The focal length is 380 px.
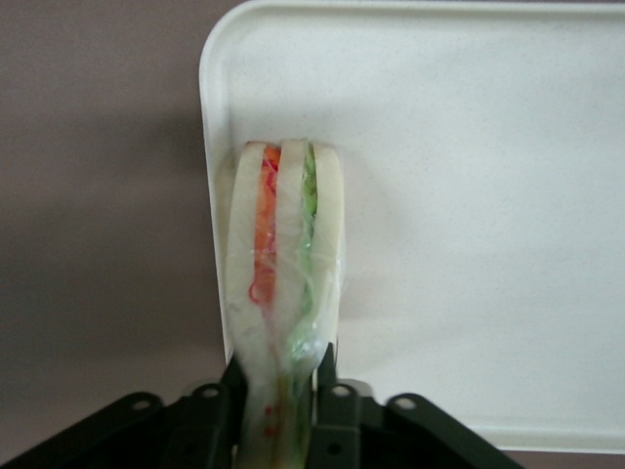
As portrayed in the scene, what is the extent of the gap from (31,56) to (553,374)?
0.35 metres

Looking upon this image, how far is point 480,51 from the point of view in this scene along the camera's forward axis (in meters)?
0.18

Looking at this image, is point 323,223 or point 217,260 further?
point 217,260

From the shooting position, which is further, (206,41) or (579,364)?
(579,364)

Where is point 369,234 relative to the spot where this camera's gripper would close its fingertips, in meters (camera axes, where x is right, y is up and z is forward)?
(0.043, 0.056, 0.050)

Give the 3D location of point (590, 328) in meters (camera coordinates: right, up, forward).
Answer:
(0.172, -0.056, 0.236)

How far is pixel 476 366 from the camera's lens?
248 mm

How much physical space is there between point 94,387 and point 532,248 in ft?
0.99

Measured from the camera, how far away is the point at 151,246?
22.1 centimetres

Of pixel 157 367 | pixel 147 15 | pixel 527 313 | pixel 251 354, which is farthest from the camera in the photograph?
pixel 157 367

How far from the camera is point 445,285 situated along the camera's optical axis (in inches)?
8.87

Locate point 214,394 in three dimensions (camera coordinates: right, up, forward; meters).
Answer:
(-0.031, -0.047, 0.115)

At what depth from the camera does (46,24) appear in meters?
0.18

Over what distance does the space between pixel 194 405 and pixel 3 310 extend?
0.688ft

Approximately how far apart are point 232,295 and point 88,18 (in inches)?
5.86

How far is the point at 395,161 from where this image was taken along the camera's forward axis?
0.20 m

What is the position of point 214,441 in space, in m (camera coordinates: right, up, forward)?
(-0.024, -0.047, 0.089)

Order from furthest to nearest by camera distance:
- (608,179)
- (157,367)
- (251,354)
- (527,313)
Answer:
(157,367) → (527,313) → (608,179) → (251,354)

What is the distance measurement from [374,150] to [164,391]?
0.710ft

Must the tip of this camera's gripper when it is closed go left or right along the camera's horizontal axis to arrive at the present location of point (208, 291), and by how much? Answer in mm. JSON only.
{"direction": "left", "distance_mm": 53}

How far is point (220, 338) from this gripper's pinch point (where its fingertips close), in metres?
0.10

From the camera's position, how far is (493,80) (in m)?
0.18

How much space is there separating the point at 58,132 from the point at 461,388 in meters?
0.29

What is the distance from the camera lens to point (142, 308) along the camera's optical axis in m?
0.24

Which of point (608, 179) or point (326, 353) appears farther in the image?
point (608, 179)

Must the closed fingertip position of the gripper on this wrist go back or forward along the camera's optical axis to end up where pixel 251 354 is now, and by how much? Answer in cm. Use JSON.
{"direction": "back", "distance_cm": 3.3}

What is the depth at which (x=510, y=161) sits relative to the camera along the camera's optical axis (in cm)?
19.7
